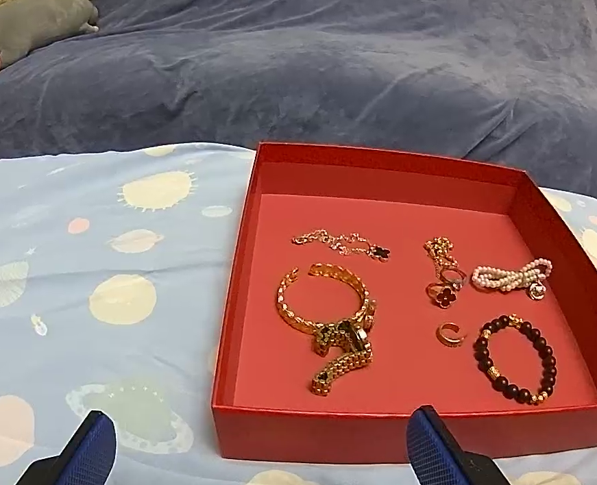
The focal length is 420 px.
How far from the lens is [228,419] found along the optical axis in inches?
6.15

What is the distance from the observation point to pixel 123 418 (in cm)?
18.9

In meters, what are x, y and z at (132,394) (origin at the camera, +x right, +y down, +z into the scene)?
(-0.087, 0.079, 0.201)

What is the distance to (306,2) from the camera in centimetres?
104.5

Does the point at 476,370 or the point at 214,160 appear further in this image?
the point at 214,160

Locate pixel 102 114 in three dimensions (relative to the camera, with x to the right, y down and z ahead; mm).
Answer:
(-408, -286, 812)

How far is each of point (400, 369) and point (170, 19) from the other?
46.57 inches

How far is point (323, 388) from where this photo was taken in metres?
0.21

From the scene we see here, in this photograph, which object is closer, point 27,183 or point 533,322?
point 533,322

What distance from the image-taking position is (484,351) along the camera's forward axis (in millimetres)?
236

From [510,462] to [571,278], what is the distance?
0.499 ft

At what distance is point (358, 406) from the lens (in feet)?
0.69

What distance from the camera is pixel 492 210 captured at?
1.213 ft

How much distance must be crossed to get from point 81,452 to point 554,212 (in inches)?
13.48

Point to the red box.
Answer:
[405, 432]

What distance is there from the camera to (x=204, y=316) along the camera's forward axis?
0.824 feet

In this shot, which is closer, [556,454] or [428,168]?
[556,454]

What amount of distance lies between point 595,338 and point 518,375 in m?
0.07
